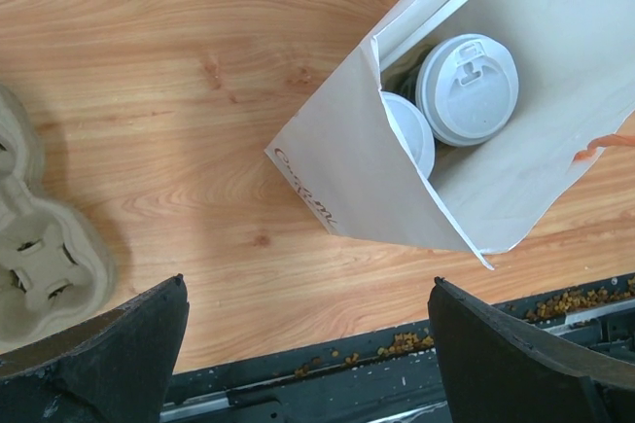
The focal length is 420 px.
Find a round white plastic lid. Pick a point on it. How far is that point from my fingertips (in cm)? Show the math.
Where the fingertips would meet: at (308, 286), depth ≈ 14.9 cm
Round white plastic lid: at (469, 78), depth ≈ 34.1 cm
Ahead = object depth - fingertip depth = 34.1 - 14.9 = 19.2 cm
Right of the fingertips ≈ 13.0 cm
Down from the fingertips ≈ -14.7 cm
Straight-line distance = sqrt(ahead^2 + right^2 + down^2) = sqrt(19.2^2 + 13.0^2 + (-14.7)^2) = 27.5 cm
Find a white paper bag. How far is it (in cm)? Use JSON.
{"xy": [594, 48], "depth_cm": 29.8}
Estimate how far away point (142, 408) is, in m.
0.108
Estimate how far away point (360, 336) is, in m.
0.467
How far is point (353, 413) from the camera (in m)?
0.449
